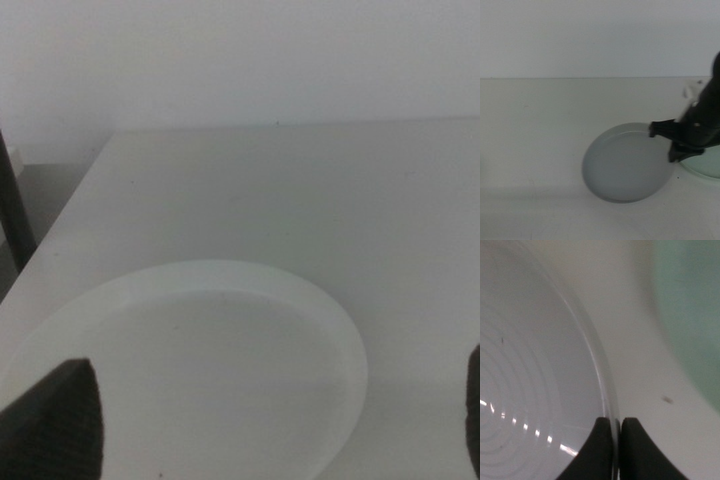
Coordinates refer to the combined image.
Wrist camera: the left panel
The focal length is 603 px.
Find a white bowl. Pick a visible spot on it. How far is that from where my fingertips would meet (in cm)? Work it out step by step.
Where the fingertips would meet: pixel (289, 397), depth ≈ 11.9 cm
White bowl: pixel (191, 361), depth ≈ 33.9 cm
Ahead = object depth − fingertip depth = 33.9 − 11.9 = 22.0 cm
Right of the fingertips ≈ -4.7 cm
Down from the fingertips ≈ 3.7 cm
Distance = √(ahead² + right² + down²) = √(22.0² + (-4.7)² + 3.7²) = 22.8 cm
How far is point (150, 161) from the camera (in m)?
0.58
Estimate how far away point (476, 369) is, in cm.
11.2
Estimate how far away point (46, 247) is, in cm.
46.1
